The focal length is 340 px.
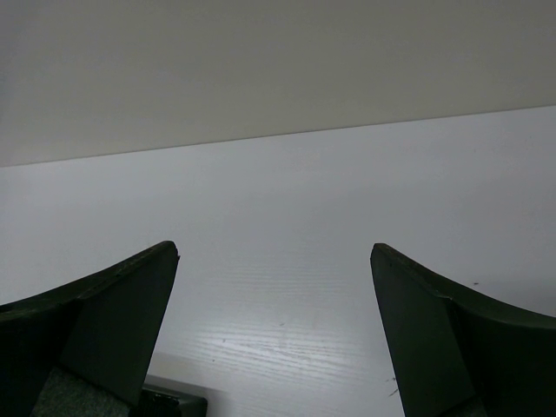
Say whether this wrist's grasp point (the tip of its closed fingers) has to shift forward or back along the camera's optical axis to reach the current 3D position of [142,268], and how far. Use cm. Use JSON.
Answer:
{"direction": "back", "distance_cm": 3.3}

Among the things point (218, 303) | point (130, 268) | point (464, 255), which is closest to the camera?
point (130, 268)

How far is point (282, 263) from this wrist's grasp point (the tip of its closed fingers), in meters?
0.252

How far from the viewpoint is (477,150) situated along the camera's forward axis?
0.360 metres

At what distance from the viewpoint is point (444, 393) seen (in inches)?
3.20

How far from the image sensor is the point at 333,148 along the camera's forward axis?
423 mm

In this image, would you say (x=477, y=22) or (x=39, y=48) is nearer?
(x=477, y=22)

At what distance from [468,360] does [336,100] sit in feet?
1.113

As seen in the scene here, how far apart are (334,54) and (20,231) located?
0.613 metres

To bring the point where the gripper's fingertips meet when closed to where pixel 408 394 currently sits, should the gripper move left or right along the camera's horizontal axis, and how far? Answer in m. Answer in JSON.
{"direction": "right", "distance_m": 0.044}

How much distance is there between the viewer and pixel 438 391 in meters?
0.084

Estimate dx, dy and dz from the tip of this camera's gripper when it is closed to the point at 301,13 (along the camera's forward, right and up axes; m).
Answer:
(0.122, 0.018, 0.173)

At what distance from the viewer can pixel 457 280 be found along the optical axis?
32.7 centimetres

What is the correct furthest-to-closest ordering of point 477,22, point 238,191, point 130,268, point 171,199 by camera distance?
point 171,199, point 238,191, point 477,22, point 130,268

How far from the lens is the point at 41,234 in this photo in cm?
57.1

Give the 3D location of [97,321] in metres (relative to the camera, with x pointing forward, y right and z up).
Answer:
(0.089, -0.050, -0.031)

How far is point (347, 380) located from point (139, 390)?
0.267m

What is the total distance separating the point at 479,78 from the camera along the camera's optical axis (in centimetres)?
32.2

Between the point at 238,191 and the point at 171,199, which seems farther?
the point at 171,199

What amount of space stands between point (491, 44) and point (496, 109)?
0.332 ft

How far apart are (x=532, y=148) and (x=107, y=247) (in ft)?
1.818

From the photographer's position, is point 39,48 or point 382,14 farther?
point 39,48

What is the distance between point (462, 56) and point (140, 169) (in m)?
0.457

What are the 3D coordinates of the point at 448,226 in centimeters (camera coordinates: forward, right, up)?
(34.6, 16.6, -2.1)

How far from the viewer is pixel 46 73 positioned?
14.79 inches

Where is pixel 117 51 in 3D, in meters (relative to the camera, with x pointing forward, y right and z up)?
(0.333, -0.166, 0.152)

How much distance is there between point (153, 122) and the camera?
0.459 meters
